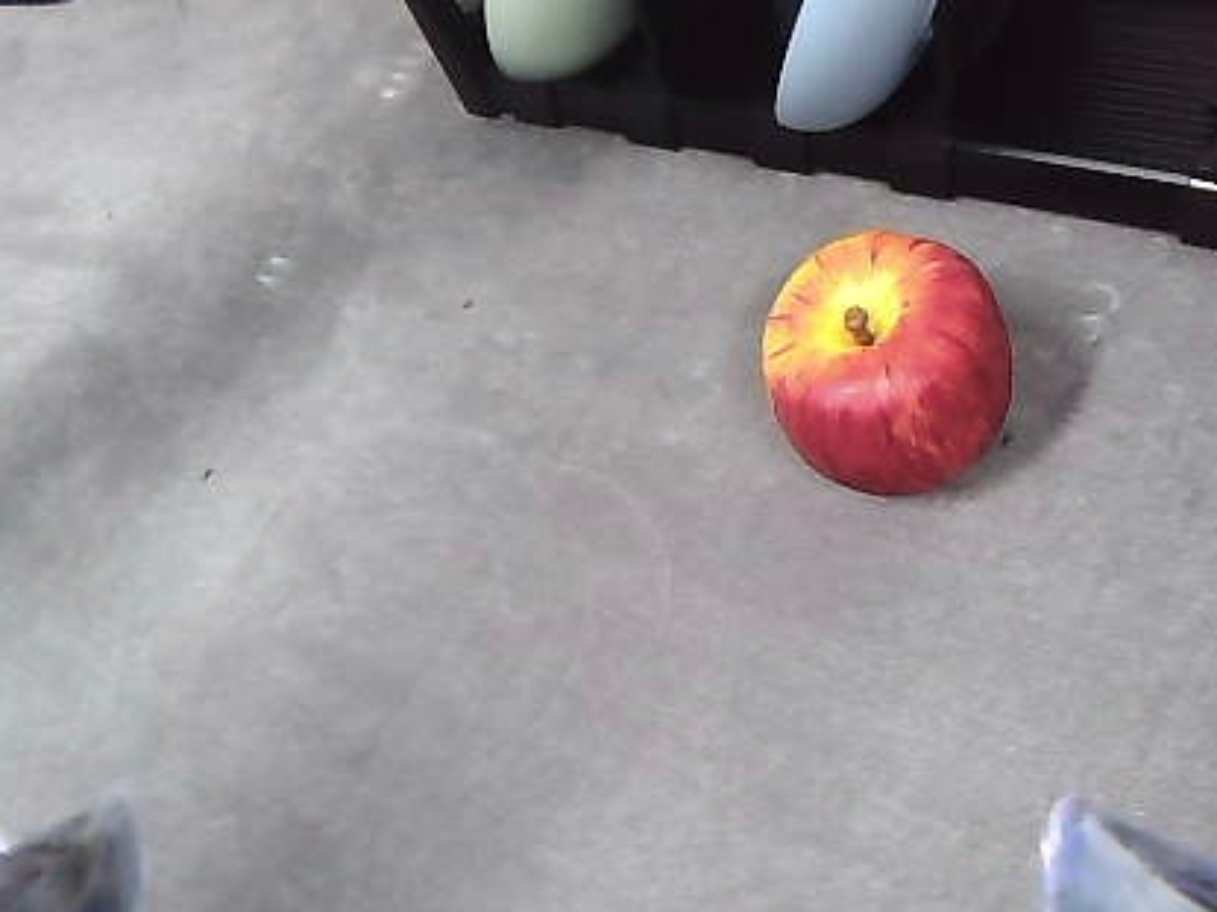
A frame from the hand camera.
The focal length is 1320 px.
Q1. I'm about to grab the apple at (884,335). How wide is it? Tell me briefly.
A1. About 67 mm, judging by the image.

